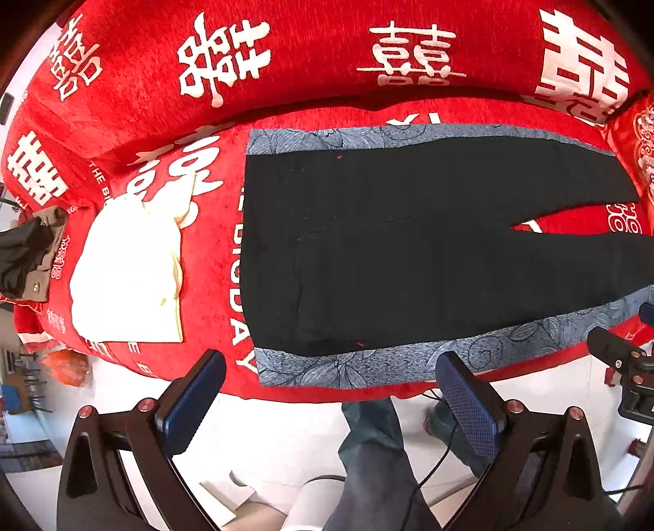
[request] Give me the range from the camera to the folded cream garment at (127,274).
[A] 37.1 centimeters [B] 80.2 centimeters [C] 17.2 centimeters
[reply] [A] 37.1 centimeters
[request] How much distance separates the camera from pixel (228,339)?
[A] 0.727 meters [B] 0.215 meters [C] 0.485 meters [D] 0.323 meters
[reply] [D] 0.323 meters
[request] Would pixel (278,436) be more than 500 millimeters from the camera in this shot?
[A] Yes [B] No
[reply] [A] Yes
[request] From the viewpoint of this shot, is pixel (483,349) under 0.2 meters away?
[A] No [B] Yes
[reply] [A] No
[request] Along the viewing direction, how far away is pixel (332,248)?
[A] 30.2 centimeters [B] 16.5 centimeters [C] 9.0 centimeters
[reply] [A] 30.2 centimeters
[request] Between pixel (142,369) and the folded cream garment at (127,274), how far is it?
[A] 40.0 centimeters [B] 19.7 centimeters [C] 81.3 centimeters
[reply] [B] 19.7 centimeters
